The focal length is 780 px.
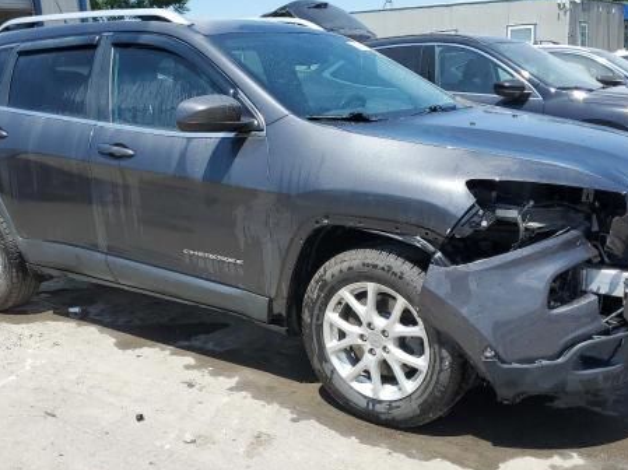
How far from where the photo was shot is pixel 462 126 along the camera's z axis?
3.65 m

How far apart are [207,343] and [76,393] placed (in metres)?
0.92

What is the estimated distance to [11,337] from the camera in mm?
4829

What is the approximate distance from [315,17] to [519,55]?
384cm

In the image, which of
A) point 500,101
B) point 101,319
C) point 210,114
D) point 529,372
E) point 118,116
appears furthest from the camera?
point 500,101

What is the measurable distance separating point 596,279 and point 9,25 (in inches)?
170

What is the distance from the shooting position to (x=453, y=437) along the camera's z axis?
3425mm

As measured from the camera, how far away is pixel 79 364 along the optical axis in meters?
4.38

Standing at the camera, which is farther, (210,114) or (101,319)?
(101,319)

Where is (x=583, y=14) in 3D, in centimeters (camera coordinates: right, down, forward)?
(924, -754, 2677)

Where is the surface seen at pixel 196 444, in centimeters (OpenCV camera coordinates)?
(-52, 92, 343)

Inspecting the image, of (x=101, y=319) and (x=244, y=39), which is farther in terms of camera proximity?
(x=101, y=319)

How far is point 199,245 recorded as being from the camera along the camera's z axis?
396 cm

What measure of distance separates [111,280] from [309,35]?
6.07 feet

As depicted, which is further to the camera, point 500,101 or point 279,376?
point 500,101

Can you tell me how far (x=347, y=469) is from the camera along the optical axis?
3187 millimetres

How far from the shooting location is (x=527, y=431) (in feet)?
11.4

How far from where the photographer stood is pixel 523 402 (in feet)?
12.4

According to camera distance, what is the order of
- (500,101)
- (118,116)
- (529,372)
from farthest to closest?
1. (500,101)
2. (118,116)
3. (529,372)

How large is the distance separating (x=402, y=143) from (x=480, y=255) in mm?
582

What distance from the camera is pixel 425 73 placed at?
7949 millimetres

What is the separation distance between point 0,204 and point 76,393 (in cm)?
163

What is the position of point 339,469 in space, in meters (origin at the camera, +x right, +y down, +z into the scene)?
(0.10, 0.96, 3.19)
